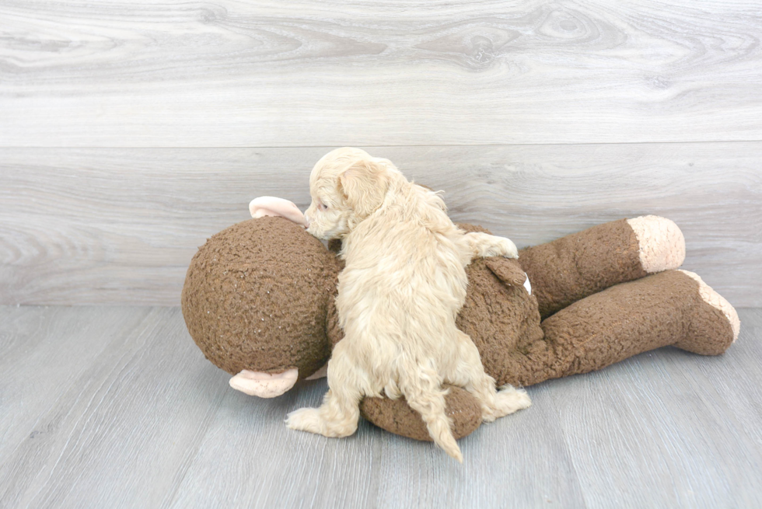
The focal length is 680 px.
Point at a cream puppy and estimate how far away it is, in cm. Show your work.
Pixel: (398, 298)
Endpoints: (363, 151), (456, 458)
Size in pixels = √((456 − 363)² + (458 − 151)²) = 321 px
Actual size ≈ 28.4 cm
Depth = focal length × actual size / size in pixels = 680 × 28.4 / 321 = 60.2 cm
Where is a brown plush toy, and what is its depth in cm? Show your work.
Pixel: (501, 310)
Endpoints: (186, 310), (730, 306)
Size in pixels = √((730 − 186)² + (310 − 306)²) = 544 px
Actual size ≈ 53.2 cm
Depth = focal length × actual size / size in pixels = 680 × 53.2 / 544 = 66.5 cm
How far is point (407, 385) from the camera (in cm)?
57.6
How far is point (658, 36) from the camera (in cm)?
71.4
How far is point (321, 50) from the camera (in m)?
0.73
